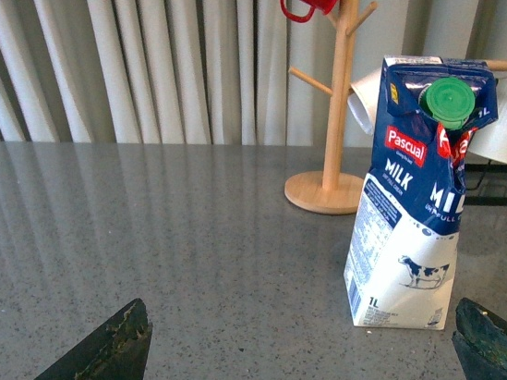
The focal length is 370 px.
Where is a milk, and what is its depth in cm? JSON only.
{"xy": [416, 189], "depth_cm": 24.0}
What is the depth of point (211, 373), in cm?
26.3
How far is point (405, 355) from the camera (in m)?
0.281
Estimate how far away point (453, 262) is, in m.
0.252
